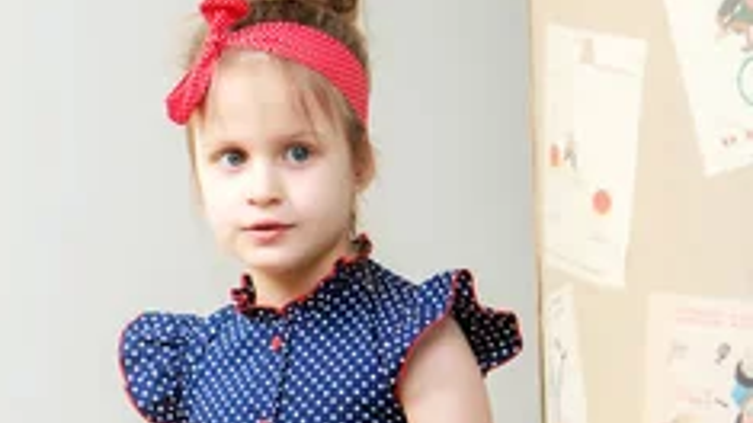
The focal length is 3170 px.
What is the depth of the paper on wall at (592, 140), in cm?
315.6
